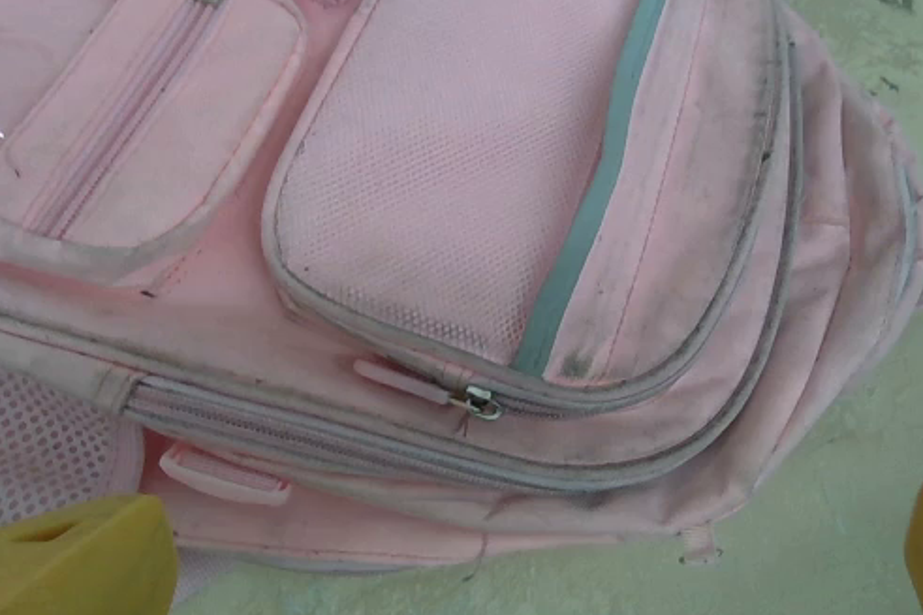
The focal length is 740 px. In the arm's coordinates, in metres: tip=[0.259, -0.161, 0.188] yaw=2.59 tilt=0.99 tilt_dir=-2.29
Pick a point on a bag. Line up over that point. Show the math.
Bag: pixel (444, 219)
Going straight down, the gripper lands at: (400, 605)
Gap right in the image ≈ -0.004 m
Gap up in the image ≈ 0.101 m
Image right, in the arm's axes = (cos(yaw), sin(yaw)) = (cos(2.59), sin(2.59)) = (-0.852, 0.524)
Image up, in the arm's axes = (-sin(yaw), cos(yaw)) = (-0.524, -0.852)
Move = gap right × image right + gap up × image up = -0.004 × (-0.852, 0.524) + 0.101 × (-0.524, -0.852) = (-0.050, -0.088) m
Goal = tip + move = (0.259, -0.161) + (-0.050, -0.088) = (0.209, -0.249) m
Length of the move = √((-0.050)² + (-0.088)²) = 0.101 m
Lined up before moving (within 0.02 m)? 0.101 ≥ 0.02, so no
